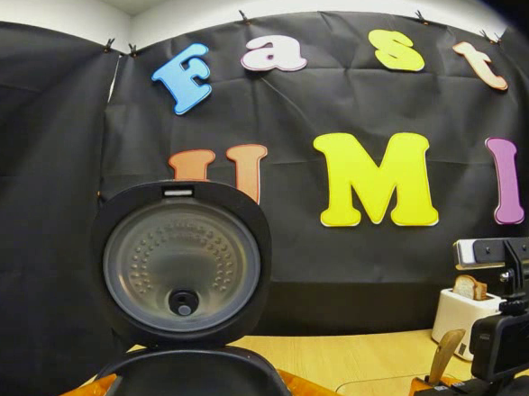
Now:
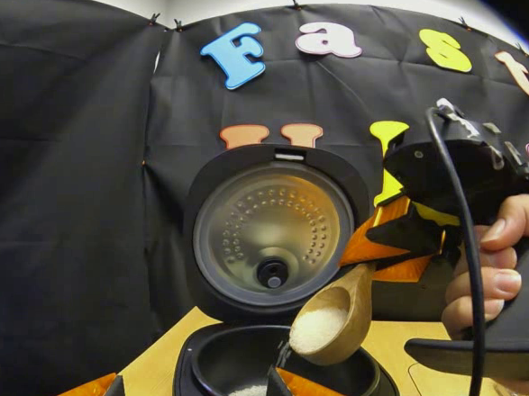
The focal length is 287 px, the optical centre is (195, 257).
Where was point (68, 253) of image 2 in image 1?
[30, 282]
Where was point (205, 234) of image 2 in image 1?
[115, 268]
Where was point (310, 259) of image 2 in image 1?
[220, 287]
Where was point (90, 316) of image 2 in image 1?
[56, 342]
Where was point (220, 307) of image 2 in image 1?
[139, 334]
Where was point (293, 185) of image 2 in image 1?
[189, 219]
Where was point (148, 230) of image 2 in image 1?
hidden
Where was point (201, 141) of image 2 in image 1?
[151, 170]
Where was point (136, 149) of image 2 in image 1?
[91, 181]
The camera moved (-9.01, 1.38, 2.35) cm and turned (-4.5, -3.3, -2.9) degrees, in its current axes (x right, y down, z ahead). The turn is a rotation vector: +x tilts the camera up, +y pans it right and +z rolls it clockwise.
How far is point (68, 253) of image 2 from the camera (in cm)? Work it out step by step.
In image 1: (30, 282)
Lens distortion: too large to triangulate
Estimated depth: about 78.5 cm
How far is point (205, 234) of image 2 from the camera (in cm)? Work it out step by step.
In image 1: (115, 268)
Lens distortion: small
With the camera's turn undone = (115, 268) rotated by (4.5, 3.3, 2.9) degrees = (133, 242)
Parallax in x = 133 - 205 = -72 px
Pixels from centre = 133 - 195 = -62 px
Depth = (focal length * move right - pixels from centre * move ahead) / parallax = (287 * (-9.01) - (-62) * 2.35) / (-72) = (-2585.87 - (-145.7)) / (-72) = -2440.17 / (-72) = 33.9 cm
